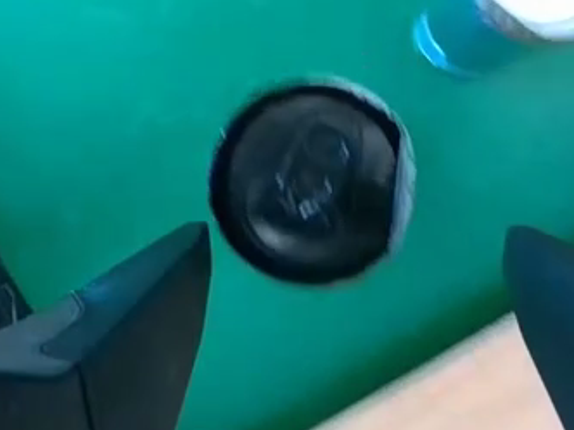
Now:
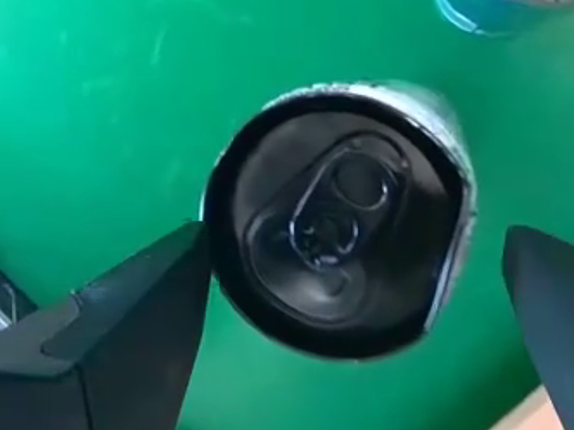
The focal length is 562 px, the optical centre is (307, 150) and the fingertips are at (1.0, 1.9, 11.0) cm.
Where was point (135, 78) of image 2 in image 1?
[142, 19]
